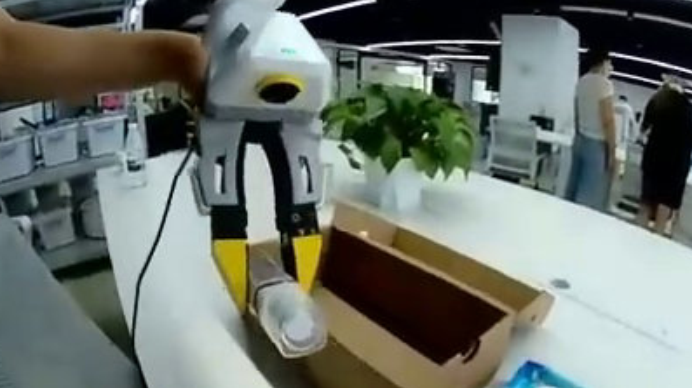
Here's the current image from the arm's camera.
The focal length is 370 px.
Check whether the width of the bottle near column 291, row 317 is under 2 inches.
yes
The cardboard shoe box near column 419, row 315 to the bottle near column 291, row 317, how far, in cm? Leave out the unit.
26.8
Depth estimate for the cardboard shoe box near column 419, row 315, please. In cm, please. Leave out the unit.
41.3
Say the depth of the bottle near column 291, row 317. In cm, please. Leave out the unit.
18.3
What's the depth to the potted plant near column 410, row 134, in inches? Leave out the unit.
30.2
